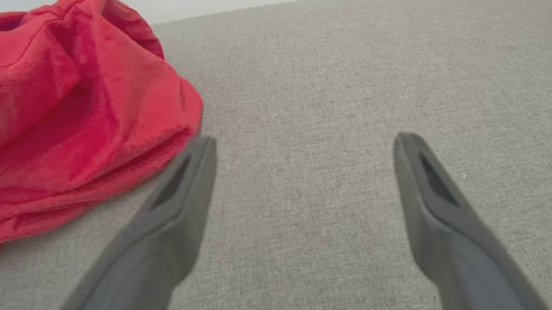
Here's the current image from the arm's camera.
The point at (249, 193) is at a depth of 25.7cm.
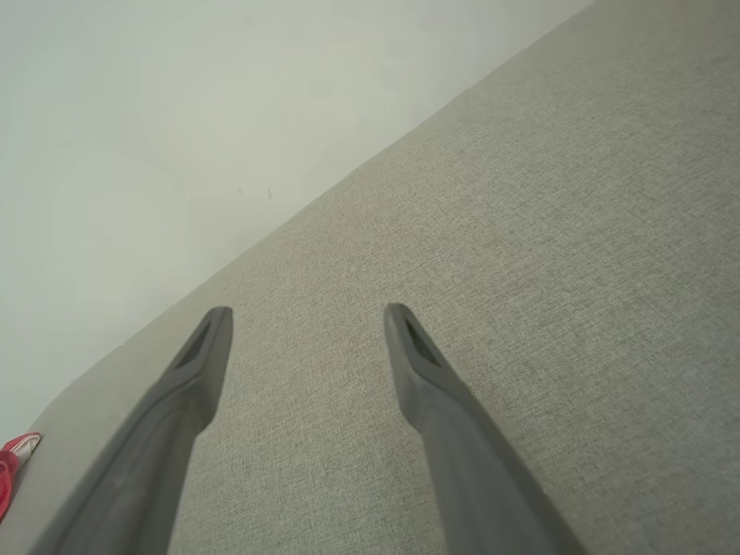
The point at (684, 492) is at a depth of 12.4cm.
